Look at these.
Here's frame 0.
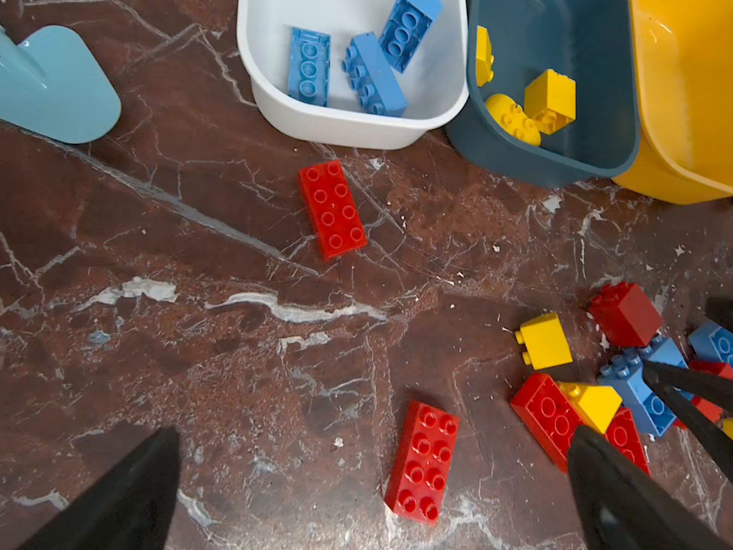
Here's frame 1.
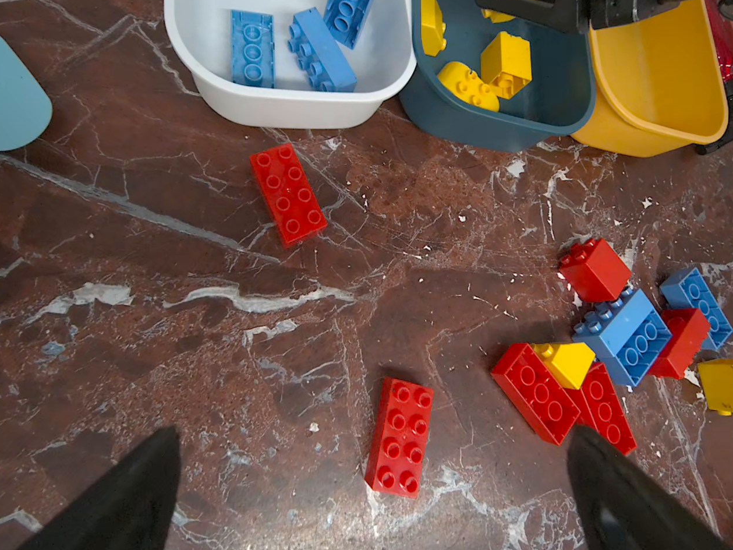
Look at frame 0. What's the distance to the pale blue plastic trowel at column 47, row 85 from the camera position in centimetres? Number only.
25.8
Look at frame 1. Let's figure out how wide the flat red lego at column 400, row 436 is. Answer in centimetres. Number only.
3.6
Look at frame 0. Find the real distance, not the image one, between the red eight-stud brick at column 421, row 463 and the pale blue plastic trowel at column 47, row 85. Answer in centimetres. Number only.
34.0
